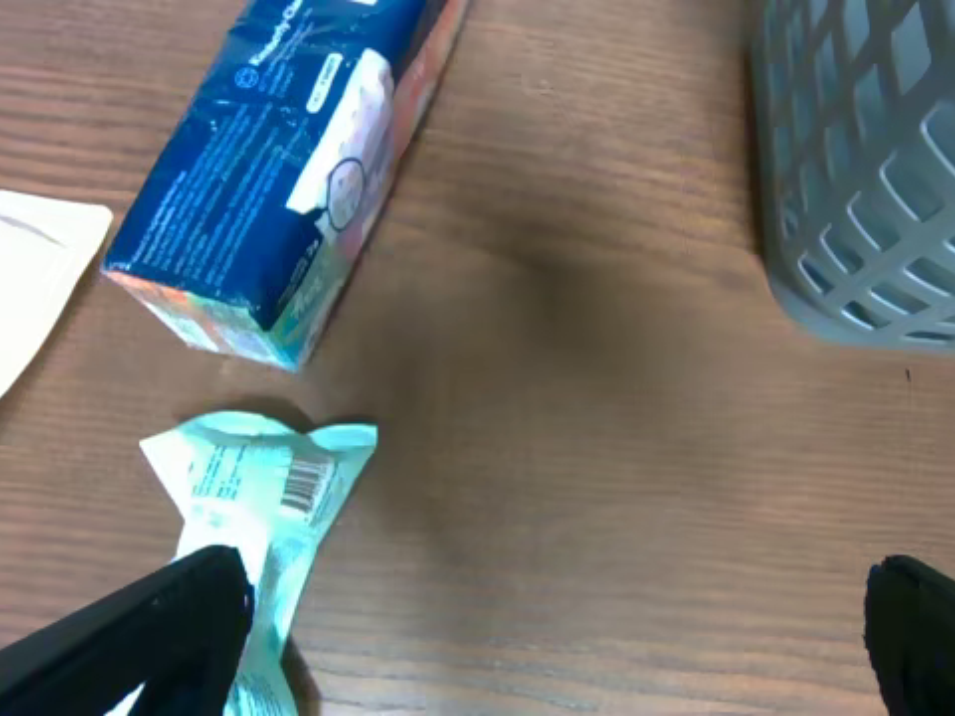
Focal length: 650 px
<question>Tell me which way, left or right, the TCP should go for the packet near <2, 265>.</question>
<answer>Left!</answer>
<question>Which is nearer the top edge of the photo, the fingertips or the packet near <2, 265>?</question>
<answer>The packet near <2, 265> is closer to the top edge than the fingertips.</answer>
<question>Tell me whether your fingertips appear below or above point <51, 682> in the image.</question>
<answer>In the image, the fingertips are above point <51, 682>.</answer>
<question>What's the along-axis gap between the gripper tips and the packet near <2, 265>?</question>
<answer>That'd be 16.9 cm.</answer>
